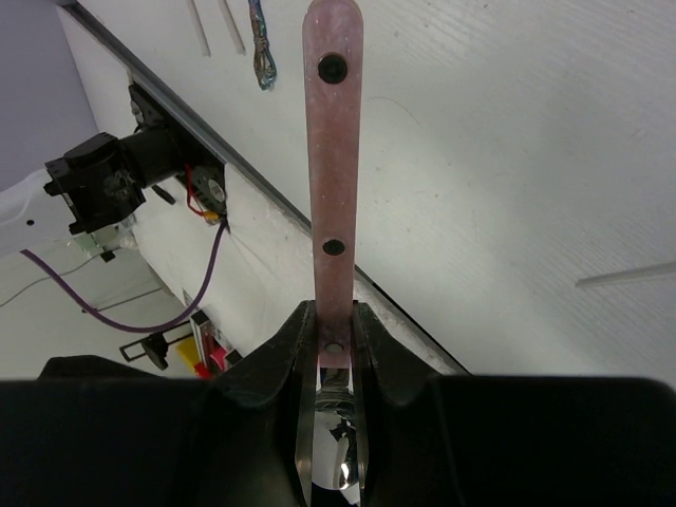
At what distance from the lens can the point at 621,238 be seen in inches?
7.65

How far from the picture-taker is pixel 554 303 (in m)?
0.240

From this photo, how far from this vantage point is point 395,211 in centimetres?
29.9

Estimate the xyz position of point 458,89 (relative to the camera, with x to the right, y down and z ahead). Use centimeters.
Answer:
(6.5, -8.5, 21.6)

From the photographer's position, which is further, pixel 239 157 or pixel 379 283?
pixel 239 157

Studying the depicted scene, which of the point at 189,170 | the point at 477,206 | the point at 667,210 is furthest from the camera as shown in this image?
the point at 189,170

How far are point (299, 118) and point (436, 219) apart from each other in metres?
0.135

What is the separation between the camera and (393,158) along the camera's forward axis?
274 mm

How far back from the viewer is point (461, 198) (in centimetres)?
25.1

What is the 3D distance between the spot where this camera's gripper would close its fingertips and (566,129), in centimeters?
13.6

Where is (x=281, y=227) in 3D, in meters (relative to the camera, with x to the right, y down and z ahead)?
(-0.055, -0.025, 0.433)

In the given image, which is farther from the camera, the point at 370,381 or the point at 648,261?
the point at 648,261

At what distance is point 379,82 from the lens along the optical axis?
0.824 ft

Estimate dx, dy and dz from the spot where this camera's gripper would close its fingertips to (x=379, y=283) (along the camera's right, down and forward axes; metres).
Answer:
(0.039, 0.007, 0.209)

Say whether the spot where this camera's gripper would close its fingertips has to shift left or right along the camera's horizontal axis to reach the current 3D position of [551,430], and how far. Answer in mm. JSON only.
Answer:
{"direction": "right", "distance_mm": 16}

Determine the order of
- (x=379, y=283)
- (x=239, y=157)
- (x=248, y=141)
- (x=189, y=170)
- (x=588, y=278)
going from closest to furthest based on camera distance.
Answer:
(x=588, y=278), (x=379, y=283), (x=248, y=141), (x=239, y=157), (x=189, y=170)

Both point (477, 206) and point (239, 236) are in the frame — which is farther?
point (239, 236)

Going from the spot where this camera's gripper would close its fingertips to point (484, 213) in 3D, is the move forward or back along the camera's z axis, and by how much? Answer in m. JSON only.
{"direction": "forward", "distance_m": 0.096}

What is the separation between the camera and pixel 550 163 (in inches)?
7.92

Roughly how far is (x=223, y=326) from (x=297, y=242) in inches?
18.48

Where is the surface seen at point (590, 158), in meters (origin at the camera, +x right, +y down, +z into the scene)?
(0.116, -0.042, 0.187)

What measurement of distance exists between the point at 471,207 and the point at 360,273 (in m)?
0.148

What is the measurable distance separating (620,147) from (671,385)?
0.427ft

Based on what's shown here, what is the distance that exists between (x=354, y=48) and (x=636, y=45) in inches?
5.49

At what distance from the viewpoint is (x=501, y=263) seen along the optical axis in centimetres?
25.4

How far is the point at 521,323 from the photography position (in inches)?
10.47

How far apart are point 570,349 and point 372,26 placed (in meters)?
0.222
